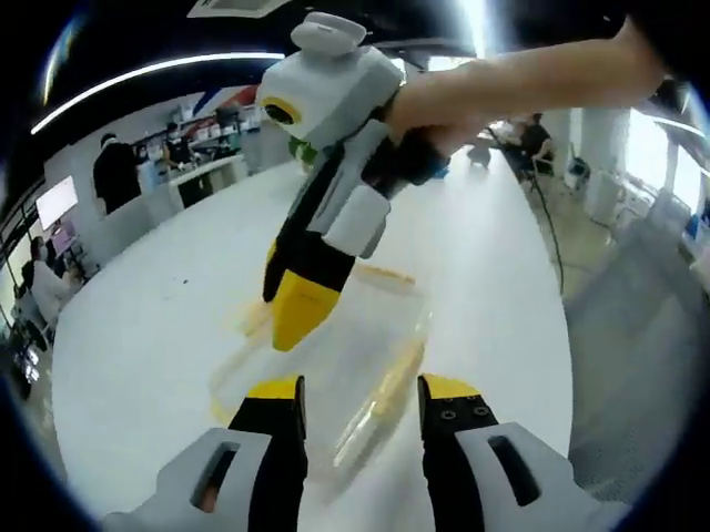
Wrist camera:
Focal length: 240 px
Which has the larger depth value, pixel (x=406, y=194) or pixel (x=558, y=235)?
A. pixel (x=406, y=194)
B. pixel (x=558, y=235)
B
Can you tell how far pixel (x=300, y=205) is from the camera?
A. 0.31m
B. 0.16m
B
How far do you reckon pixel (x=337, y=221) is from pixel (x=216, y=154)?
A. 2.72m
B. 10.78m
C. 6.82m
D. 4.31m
D
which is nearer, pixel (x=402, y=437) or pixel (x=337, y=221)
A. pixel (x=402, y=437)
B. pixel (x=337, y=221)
B
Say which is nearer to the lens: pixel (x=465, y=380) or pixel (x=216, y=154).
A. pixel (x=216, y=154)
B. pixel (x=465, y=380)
B
